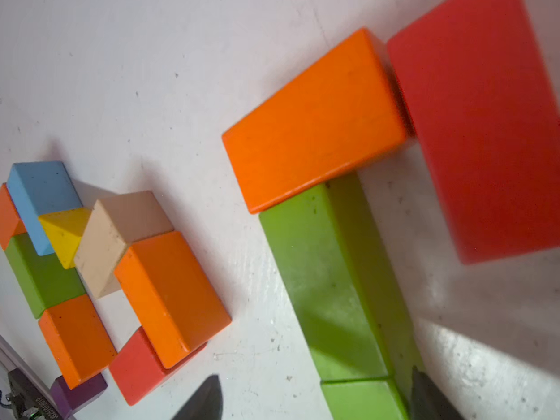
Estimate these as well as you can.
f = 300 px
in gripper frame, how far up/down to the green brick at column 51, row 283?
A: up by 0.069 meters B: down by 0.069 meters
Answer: B
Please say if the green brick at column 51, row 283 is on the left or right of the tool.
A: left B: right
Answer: A
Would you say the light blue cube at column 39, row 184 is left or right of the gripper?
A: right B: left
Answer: B
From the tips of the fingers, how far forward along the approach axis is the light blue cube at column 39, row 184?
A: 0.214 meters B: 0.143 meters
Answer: B
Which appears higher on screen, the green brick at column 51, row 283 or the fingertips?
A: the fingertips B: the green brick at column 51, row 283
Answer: B
